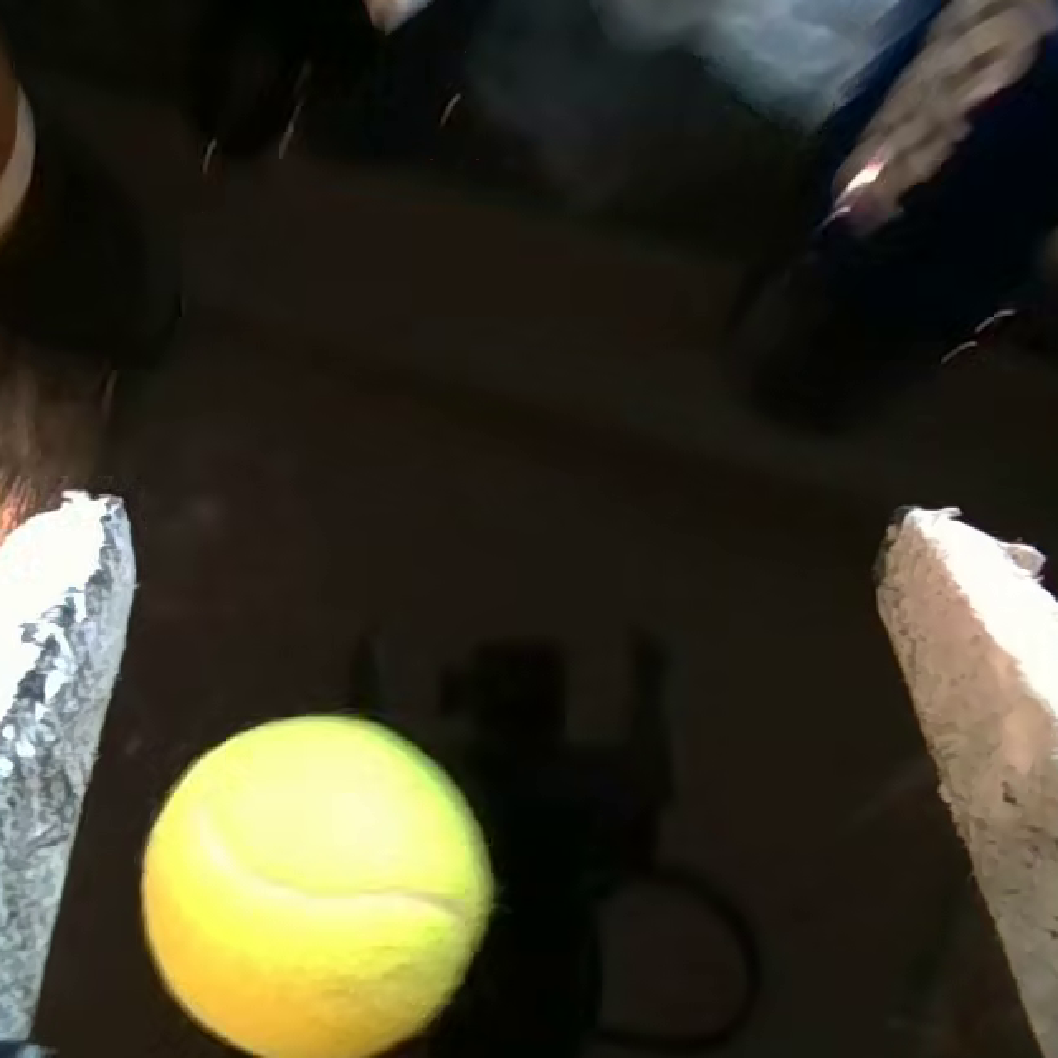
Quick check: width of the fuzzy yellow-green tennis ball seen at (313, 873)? 2.6in
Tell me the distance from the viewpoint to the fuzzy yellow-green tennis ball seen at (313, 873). 7.6in
